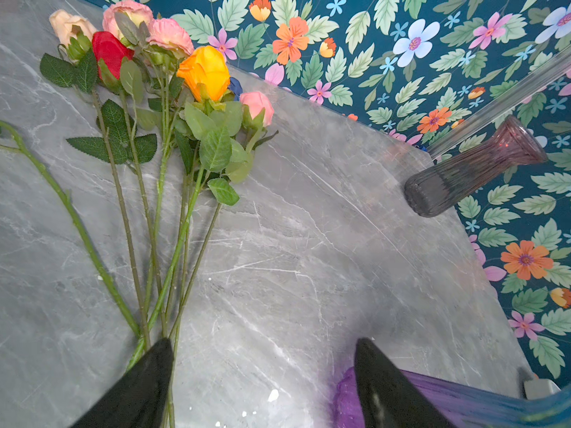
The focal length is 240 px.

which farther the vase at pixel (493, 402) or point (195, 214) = point (195, 214)
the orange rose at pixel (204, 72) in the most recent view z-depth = 11.5 inches
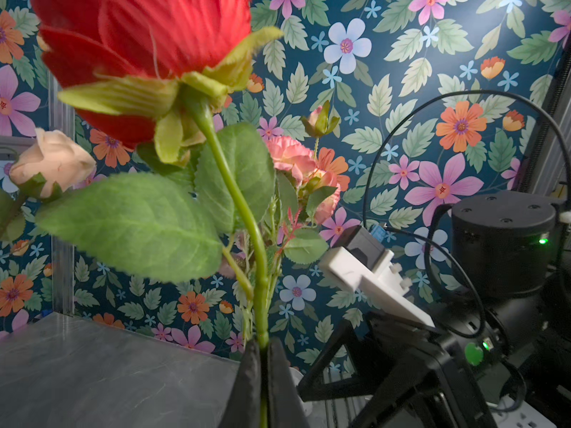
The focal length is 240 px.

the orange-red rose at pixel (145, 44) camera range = 2.4 inches
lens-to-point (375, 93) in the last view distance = 19.5 inches
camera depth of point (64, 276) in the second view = 23.4 inches
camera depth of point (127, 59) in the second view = 2.4 inches
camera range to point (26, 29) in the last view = 17.5 inches
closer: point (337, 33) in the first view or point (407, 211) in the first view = point (337, 33) in the first view
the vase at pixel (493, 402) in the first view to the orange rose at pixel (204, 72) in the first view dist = 16.2 inches
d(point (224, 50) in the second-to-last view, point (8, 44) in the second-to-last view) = 12.8 inches
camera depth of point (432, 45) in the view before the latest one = 21.7 inches
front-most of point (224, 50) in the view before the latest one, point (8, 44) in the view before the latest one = point (8, 44) in the view before the latest one
